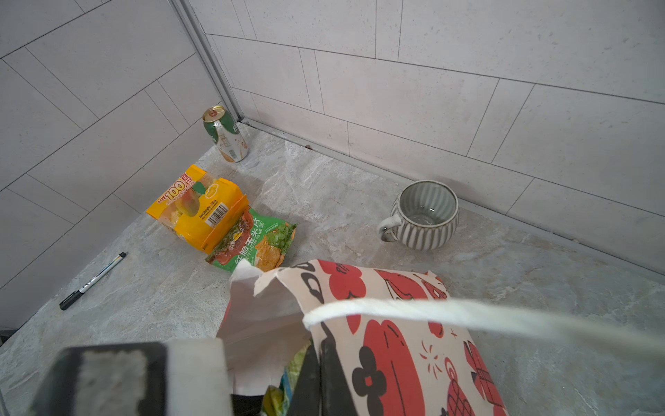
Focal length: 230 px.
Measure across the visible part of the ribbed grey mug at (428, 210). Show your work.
Actual size ≈ 10.8 cm
Edges: (406, 244), (445, 185)
Size in the image = √((445 - 406)² + (244 - 185)²) = 71 px
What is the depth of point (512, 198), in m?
0.40
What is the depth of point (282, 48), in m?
0.46
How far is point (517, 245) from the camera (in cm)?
37.6
